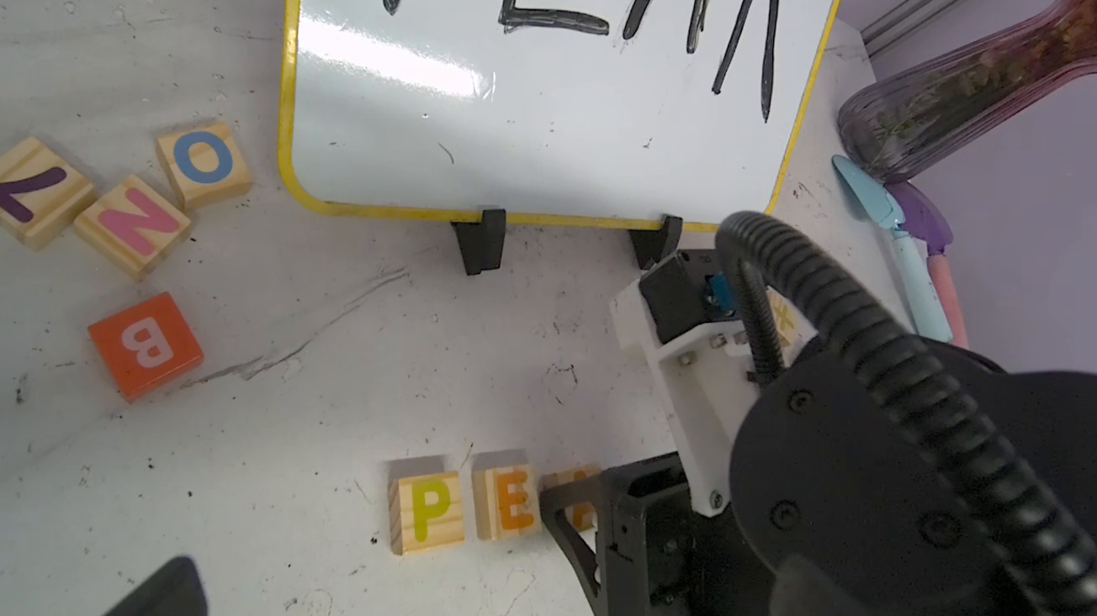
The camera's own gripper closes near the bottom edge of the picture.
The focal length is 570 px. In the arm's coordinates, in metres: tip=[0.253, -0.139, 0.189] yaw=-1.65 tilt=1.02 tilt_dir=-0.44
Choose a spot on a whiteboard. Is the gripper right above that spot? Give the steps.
Whiteboard: pixel (468, 100)
Spot straight below the gripper: (284, 574)
Error right in the image: about 0.043 m
Error up in the image: about 0.198 m
Image right, in the arm's axes = (cos(yaw), sin(yaw)) = (cos(-1.65), sin(-1.65)) = (-0.079, -0.997)
Image up, in the arm's axes = (-sin(yaw), cos(yaw)) = (0.997, -0.079)
Move = error right * image right + error up * image up = 0.043 * (-0.079, -0.997) + 0.198 * (0.997, -0.079) = (0.194, -0.059) m
Goal = tip + move = (0.253, -0.139) + (0.194, -0.059) = (0.447, -0.198) m
Length of the move = sqrt(0.194^2 + (-0.059)^2) = 0.203 m
Lined up (within 0.02 m)? 0.203 >= 0.02, so no
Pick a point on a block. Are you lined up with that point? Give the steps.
Block: pixel (30, 191)
Spot straight below the gripper: (284, 574)
Error right in the image: about -0.117 m
Error up in the image: about 0.124 m
Image right, in the arm's axes = (cos(yaw), sin(yaw)) = (cos(-1.65), sin(-1.65)) = (-0.079, -0.997)
Image up, in the arm's axes = (-sin(yaw), cos(yaw)) = (0.997, -0.079)
Move = error right * image right + error up * image up = -0.117 * (-0.079, -0.997) + 0.124 * (0.997, -0.079) = (0.133, 0.107) m
Goal = tip + move = (0.253, -0.139) + (0.133, 0.107) = (0.386, -0.032) m
Length of the move = sqrt(0.133^2 + 0.107^2) = 0.171 m
Lined up (within 0.02 m)? 0.171 >= 0.02, so no
